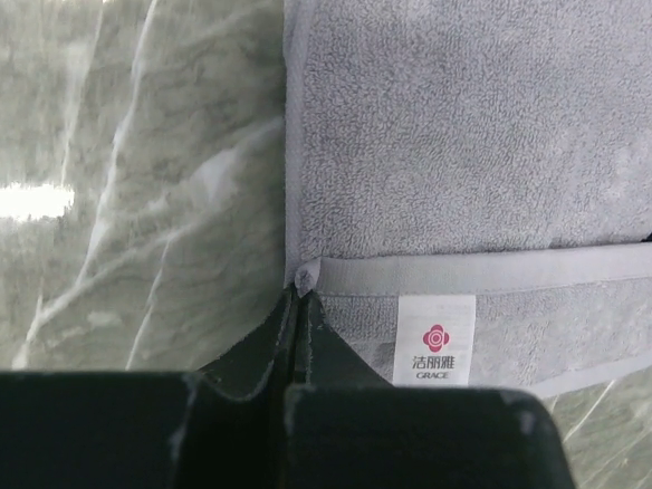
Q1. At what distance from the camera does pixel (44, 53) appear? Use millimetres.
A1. 102 millimetres

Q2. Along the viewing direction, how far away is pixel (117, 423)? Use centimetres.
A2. 3.1 centimetres

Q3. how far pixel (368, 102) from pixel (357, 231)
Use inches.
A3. 1.7 inches

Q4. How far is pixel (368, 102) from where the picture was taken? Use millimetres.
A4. 135 millimetres

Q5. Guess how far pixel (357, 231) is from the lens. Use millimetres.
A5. 151 millimetres

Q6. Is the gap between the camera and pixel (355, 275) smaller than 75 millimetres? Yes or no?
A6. no

